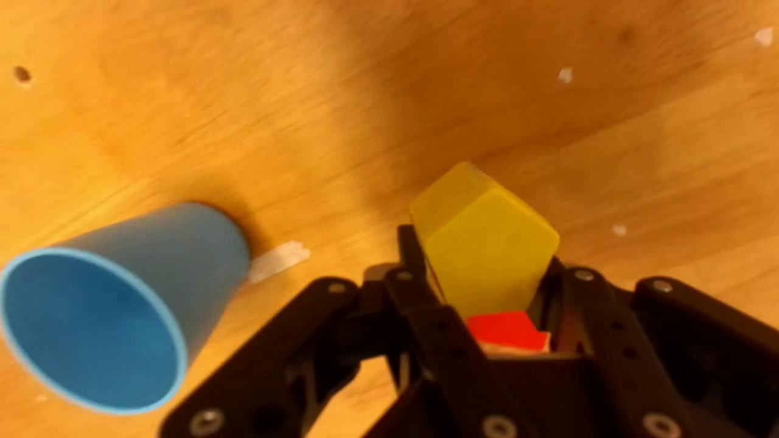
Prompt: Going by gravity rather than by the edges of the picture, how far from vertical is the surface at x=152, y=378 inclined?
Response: around 8 deg

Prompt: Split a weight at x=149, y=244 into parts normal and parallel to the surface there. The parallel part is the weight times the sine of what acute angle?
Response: around 81 deg

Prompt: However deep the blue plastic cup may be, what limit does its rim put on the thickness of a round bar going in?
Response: around 72 millimetres

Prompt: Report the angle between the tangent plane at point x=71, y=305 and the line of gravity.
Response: around 2 deg

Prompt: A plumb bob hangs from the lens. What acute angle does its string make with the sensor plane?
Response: around 66 deg

